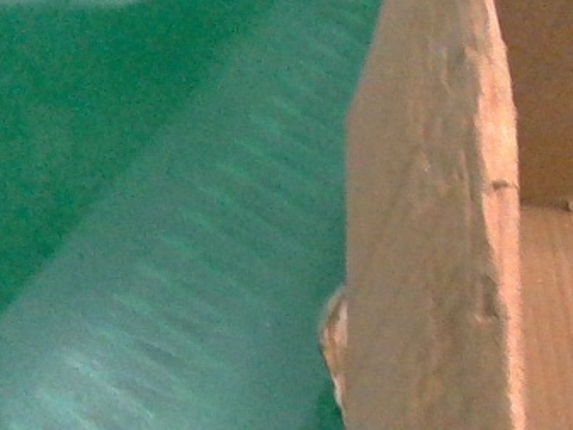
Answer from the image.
Prompt: When you look at this photo, can you tell me which of the two, the spot at pixel (300, 107) or the spot at pixel (249, 226), is positioned farther away from the camera that took it?
Response: spot at pixel (300, 107)

Prompt: the spot at pixel (14, 359) or the spot at pixel (97, 77) nearer to camera
Response: spot at pixel (14, 359)

Prompt: What's the depth to the spot at pixel (497, 186), in inches?
Response: 5.0

Prompt: From where the camera sits, does the spot at pixel (266, 366) lie nearer than the spot at pixel (451, 186)?
Response: No

